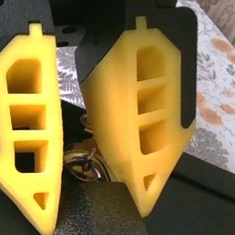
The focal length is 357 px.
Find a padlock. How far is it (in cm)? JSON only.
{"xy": [98, 228], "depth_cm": 11.3}
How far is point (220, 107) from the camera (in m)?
0.503
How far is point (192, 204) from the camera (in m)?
0.152
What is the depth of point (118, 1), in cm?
11.2
